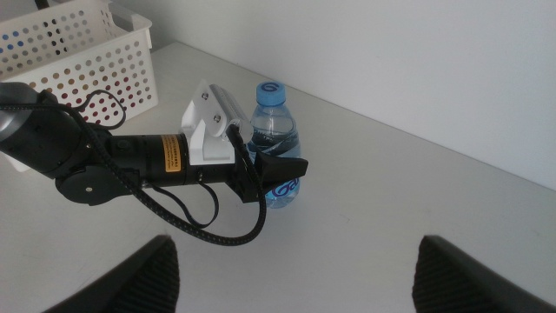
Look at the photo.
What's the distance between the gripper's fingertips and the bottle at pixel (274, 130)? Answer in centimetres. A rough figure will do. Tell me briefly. About 32 cm from the bottle at pixel (274, 130).
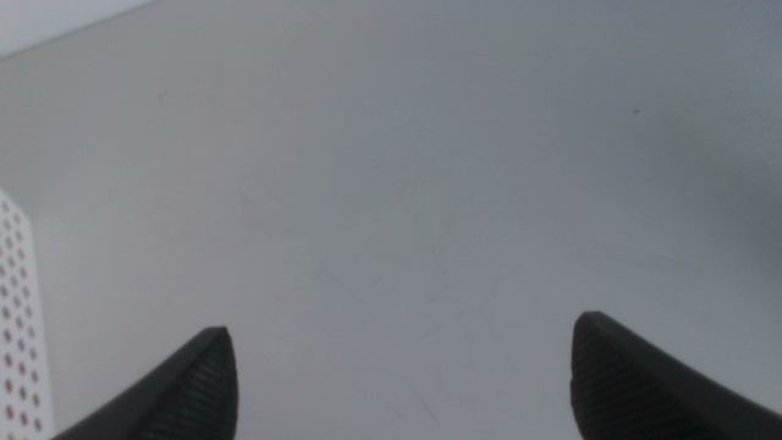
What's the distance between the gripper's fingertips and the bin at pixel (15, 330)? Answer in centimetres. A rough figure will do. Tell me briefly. About 32 cm from the bin at pixel (15, 330).
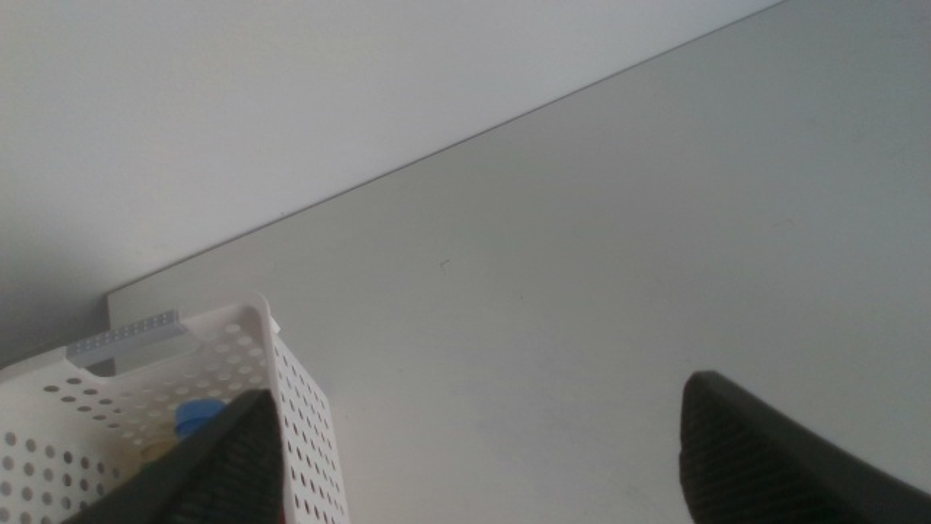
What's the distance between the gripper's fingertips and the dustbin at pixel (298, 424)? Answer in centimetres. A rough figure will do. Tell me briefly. About 29 cm from the dustbin at pixel (298, 424).
